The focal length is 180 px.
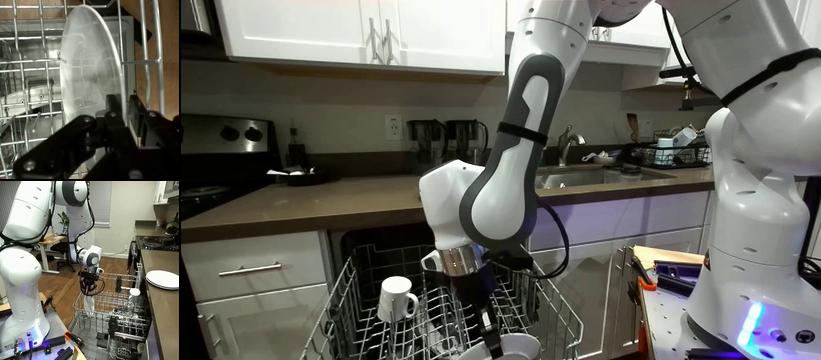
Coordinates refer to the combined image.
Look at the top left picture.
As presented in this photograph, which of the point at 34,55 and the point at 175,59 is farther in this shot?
the point at 175,59

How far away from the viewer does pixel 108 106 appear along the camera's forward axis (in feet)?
0.491

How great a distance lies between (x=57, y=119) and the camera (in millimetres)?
342

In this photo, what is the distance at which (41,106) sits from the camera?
1.149 ft

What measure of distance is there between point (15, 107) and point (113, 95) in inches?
8.98

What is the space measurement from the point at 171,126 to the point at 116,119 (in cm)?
3.4

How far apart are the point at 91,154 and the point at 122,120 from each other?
0.031 metres

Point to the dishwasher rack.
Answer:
(158, 49)

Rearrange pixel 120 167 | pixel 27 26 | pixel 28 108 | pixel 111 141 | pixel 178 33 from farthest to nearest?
pixel 178 33 → pixel 27 26 → pixel 28 108 → pixel 111 141 → pixel 120 167

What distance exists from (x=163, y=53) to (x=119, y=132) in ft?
3.101

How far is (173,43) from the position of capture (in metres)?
0.948

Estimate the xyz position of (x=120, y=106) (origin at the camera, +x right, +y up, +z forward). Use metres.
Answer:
(0.027, -0.014, 0.155)

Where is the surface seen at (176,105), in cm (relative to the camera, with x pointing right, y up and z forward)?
(47.5, -8.7, 98.6)

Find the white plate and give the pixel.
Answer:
[90,62]

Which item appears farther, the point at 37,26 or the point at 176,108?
the point at 176,108

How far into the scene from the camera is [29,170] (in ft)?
0.261

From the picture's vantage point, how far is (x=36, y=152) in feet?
0.298

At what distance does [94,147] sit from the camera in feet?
0.402

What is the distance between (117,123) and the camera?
0.118m
